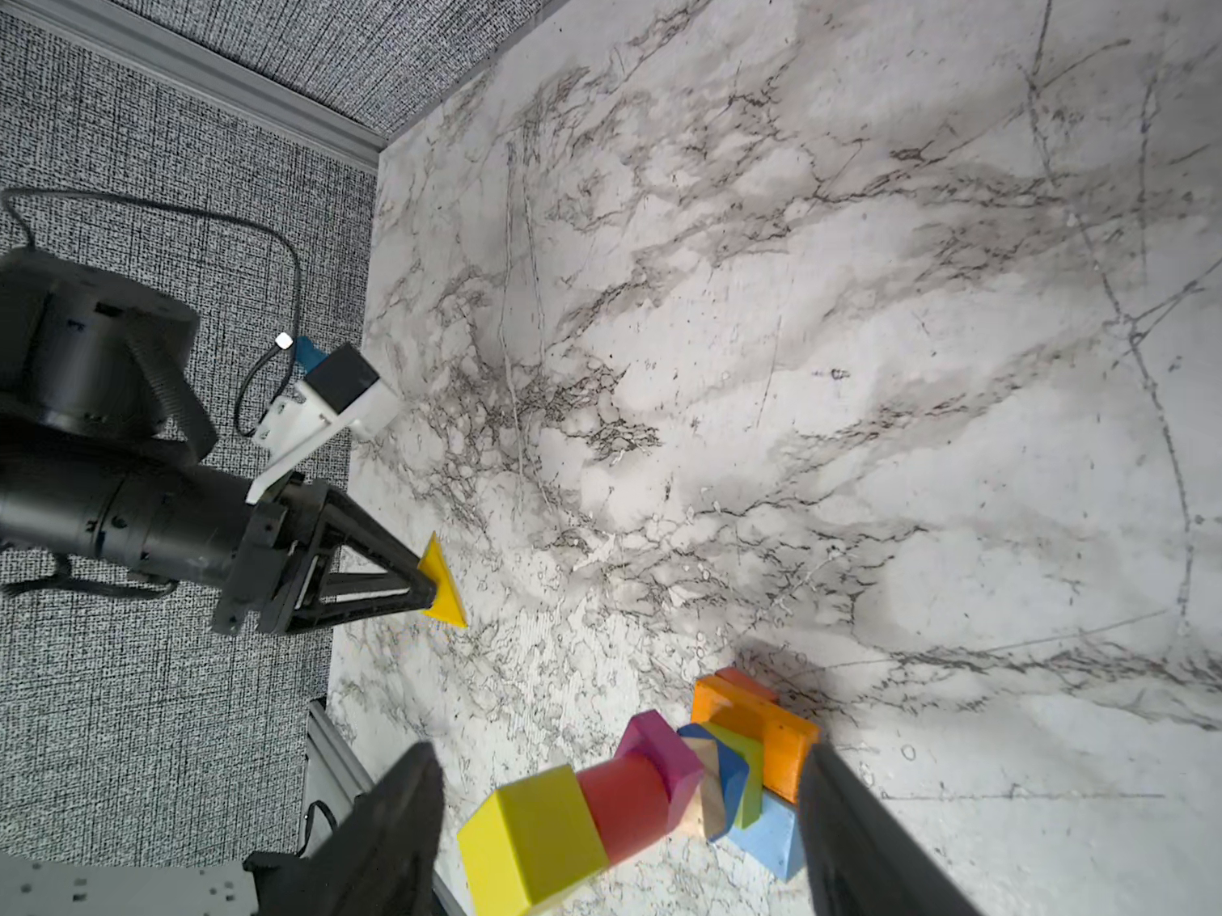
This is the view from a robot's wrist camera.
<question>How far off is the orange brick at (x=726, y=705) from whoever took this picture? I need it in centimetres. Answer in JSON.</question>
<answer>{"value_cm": 25.2}</answer>
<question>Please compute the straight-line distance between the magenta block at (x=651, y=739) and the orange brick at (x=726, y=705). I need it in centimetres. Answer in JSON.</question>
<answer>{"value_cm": 5.8}</answer>
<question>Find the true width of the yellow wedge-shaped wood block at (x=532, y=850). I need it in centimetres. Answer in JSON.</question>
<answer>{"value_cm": 4.0}</answer>
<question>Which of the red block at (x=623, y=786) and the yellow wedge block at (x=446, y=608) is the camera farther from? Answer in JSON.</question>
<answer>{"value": "yellow wedge block"}</answer>
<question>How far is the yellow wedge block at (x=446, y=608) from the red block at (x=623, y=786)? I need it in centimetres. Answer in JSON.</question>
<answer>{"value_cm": 18.5}</answer>
